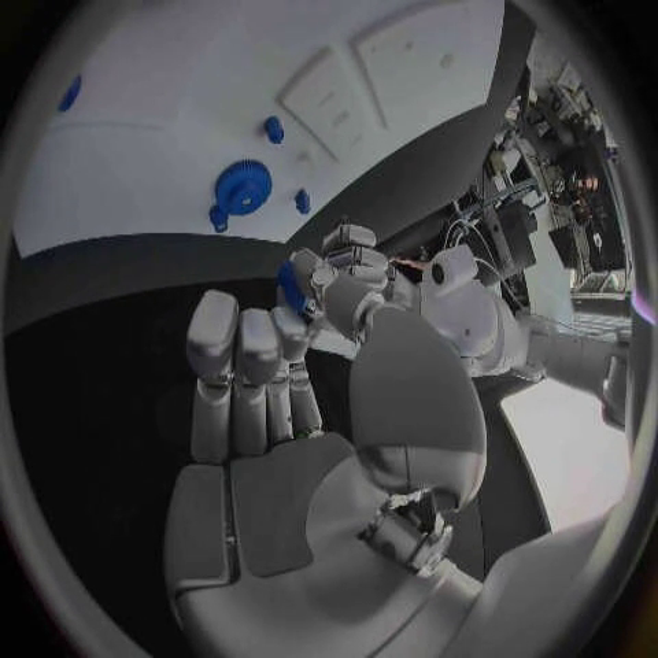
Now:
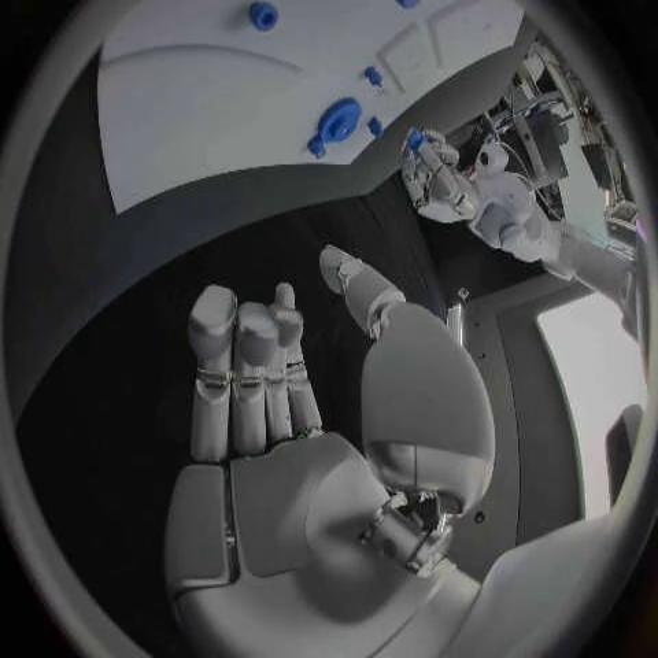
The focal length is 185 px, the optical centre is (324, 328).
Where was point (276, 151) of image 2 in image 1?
[168, 219]
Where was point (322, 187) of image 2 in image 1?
[258, 263]
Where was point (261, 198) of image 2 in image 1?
[172, 265]
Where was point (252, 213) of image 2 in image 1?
[168, 278]
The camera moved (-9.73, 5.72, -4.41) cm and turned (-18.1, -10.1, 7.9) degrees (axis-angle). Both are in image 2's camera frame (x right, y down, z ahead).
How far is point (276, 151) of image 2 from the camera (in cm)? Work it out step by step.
Match in image 1: (168, 219)
Lens distortion: too large to triangulate
Estimated depth: about 18.2 cm
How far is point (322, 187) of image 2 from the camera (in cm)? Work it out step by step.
Match in image 1: (258, 263)
Lens distortion: too large to triangulate
Estimated depth: about 39.5 cm
